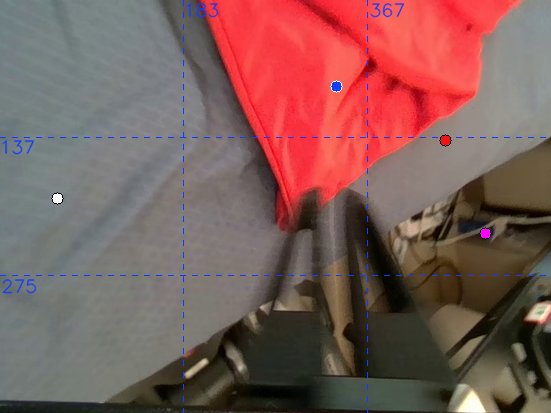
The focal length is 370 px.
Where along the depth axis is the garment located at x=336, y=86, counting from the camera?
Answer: roughly 24.3 cm
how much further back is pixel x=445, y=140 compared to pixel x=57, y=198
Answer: roughly 19.3 cm
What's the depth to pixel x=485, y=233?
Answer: roughly 119.5 cm
